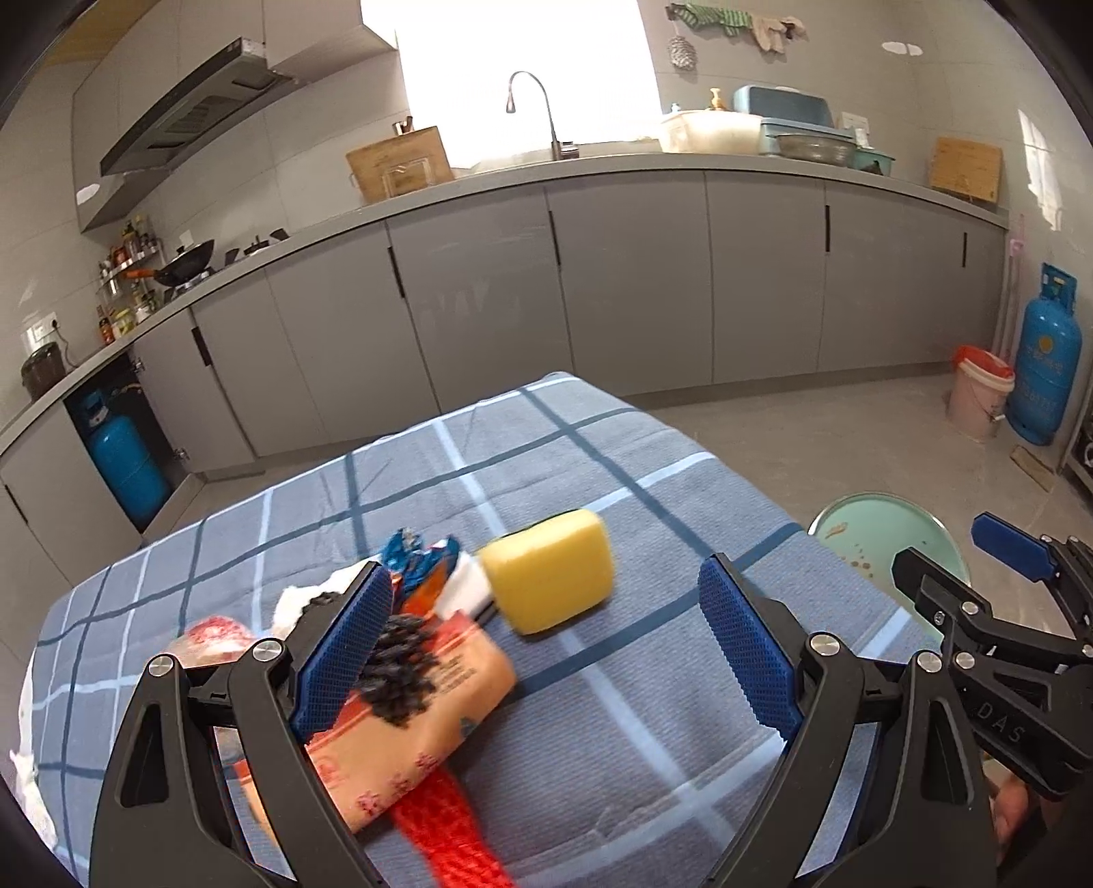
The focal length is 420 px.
the yellow sponge grasp width: 6.8 cm
shallower of the yellow sponge and the blue checked cloth: The blue checked cloth
direct distance the yellow sponge at (548, 572)–the blue checked cloth at (628, 759): 10.9 cm
